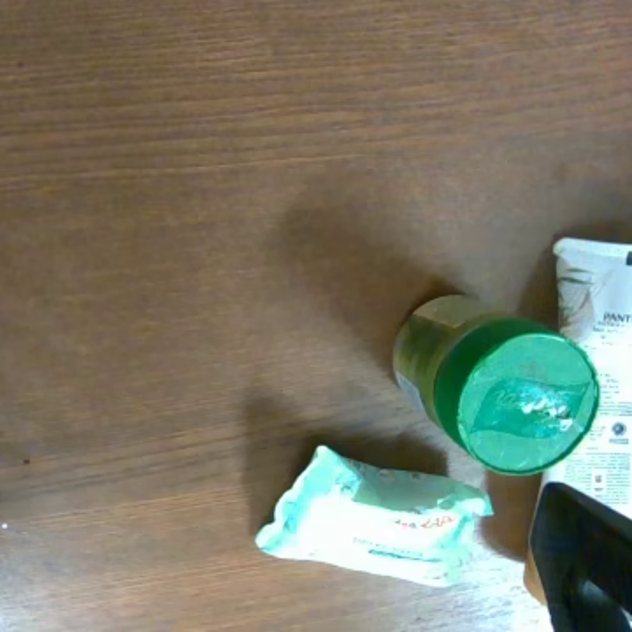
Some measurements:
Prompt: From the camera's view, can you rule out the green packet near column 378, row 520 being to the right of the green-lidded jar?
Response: yes

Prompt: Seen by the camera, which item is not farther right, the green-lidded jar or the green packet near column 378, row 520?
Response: the green packet

